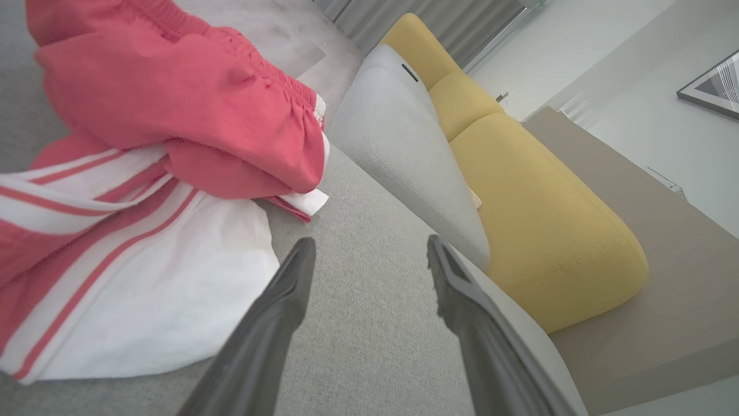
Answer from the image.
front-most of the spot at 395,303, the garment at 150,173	the garment at 150,173
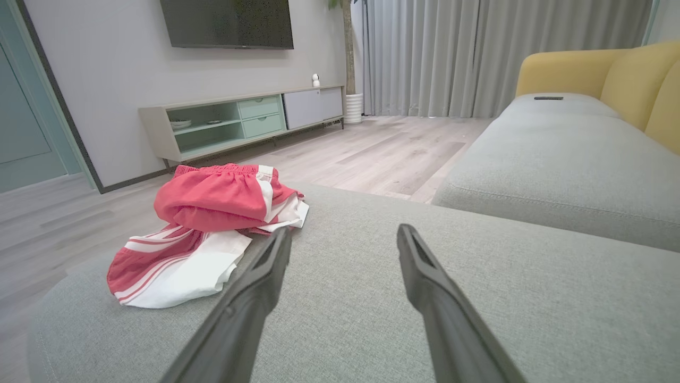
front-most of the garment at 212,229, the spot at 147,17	the garment at 212,229
